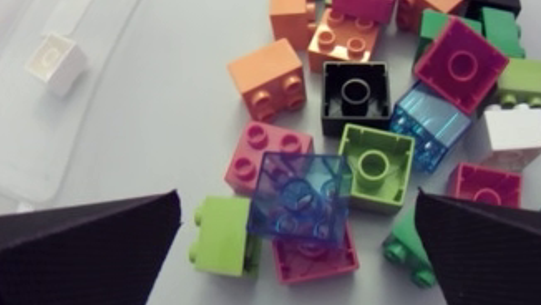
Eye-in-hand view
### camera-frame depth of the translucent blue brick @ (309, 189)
Approximately 13.5 centimetres.

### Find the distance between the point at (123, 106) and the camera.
That's 21.4 centimetres.

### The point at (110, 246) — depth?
About 7.0 centimetres from the camera.

